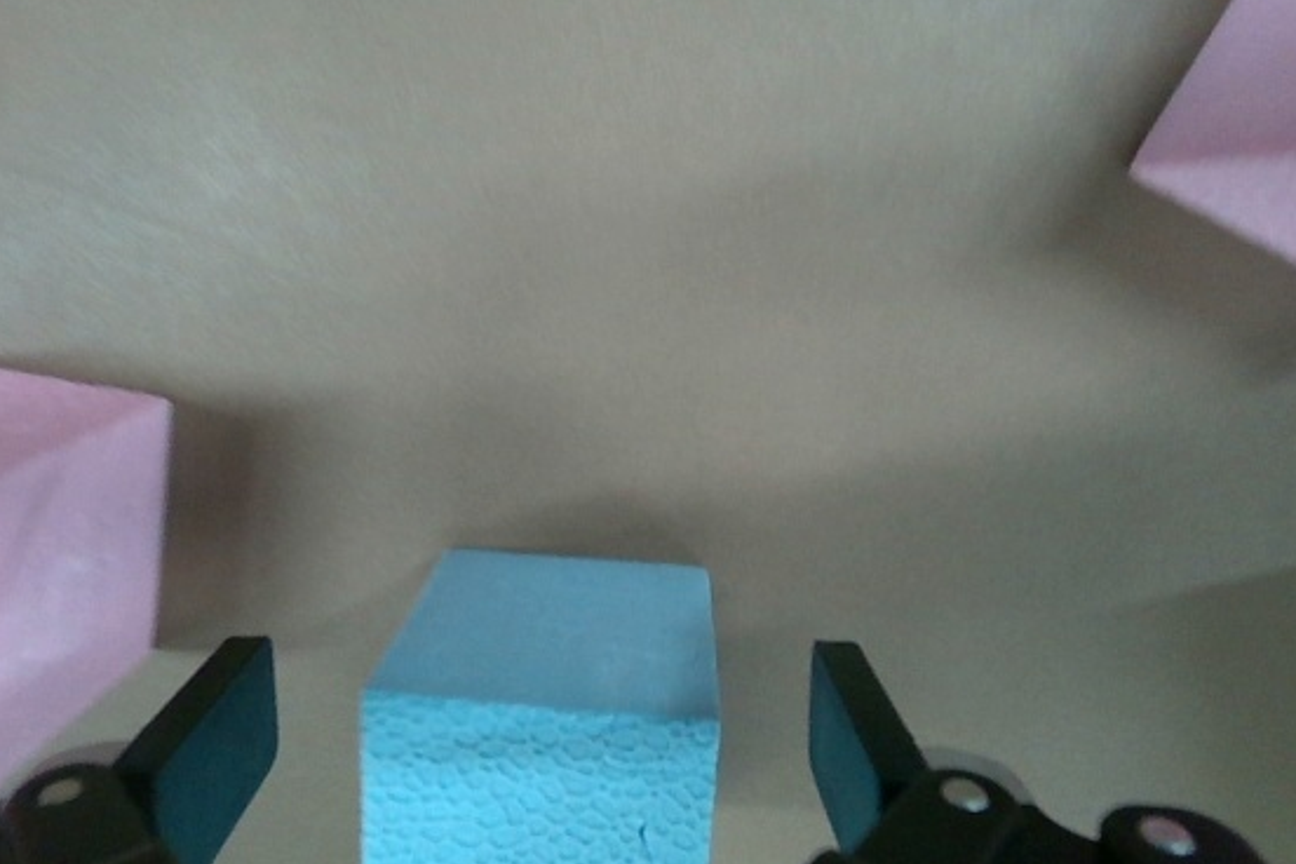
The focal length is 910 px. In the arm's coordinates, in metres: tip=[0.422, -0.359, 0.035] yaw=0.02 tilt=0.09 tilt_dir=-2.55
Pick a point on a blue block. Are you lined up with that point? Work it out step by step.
Blue block: at (541, 696)
Spot straight below the gripper: (541, 692)
Offset right in the image ~ 0.002 m
Offset up in the image ~ 0.006 m
Image right, in the arm's axes = (cos(yaw), sin(yaw)) = (cos(0.02), sin(0.02)) = (1.000, 0.020)
Image up, in the arm's axes = (-sin(yaw), cos(yaw)) = (-0.020, 1.000)
Move = offset right * image right + offset up * image up = 0.002 * (1.000, 0.020) + 0.006 * (-0.020, 1.000) = (0.002, 0.006) m
Goal = tip + move = (0.422, -0.359) + (0.002, 0.006) = (0.424, -0.353) m
Length of the move = sqrt(0.002**2 + 0.006**2) = 0.006 m
Lined up (within 0.02 m)? 0.006 < 0.02, so yes
